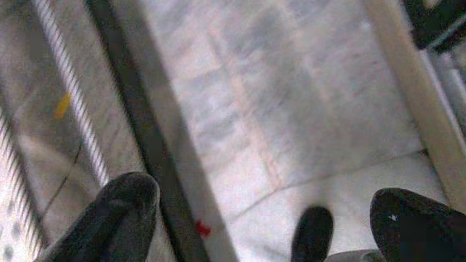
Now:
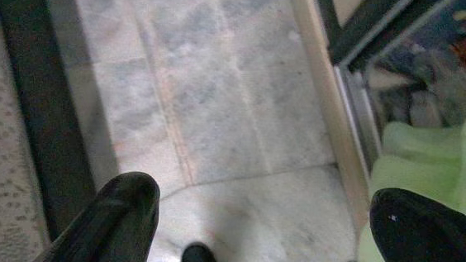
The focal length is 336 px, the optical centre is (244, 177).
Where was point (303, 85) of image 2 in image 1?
[381, 75]
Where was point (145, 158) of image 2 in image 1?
[230, 167]
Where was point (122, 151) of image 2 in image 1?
[208, 162]
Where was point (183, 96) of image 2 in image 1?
[261, 101]
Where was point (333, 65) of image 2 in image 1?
[418, 50]
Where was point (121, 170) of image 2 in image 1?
[208, 182]
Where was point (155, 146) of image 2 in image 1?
[240, 154]
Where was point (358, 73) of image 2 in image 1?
[446, 54]
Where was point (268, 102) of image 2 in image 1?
[347, 96]
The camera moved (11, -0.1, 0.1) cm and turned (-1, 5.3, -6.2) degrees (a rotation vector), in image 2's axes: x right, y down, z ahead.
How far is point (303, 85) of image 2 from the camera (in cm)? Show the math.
In image 1: (381, 75)
Lens distortion: small
With the camera's turn undone = (381, 75) rotated by (1, -5.3, 6.2) degrees = (357, 85)
Shift in x = 357 - 303 = 54 px
Pixels from centre = 357 - 244 = 113 px
Depth = (focal length · move right - pixels from centre · move ahead) / shift = (336 · 11 - 113 · 0.1) / 54 = (3696 - 11.3) / 54 = 3684.7 / 54 = 68.2 cm
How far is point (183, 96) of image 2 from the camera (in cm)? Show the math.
In image 1: (261, 101)
Lens distortion: small
With the camera's turn undone = (261, 101) rotated by (1, -5.3, 6.2) degrees = (238, 96)
Shift in x = 238 - 183 = 55 px
Pixels from centre = 238 - 244 = -6 px
Depth = (focal length · move right - pixels from centre · move ahead) / shift = (336 · 11 - (-6) · 0.1) / 55 = (3696 - (-0.6)) / 55 = 3696.6 / 55 = 67.2 cm
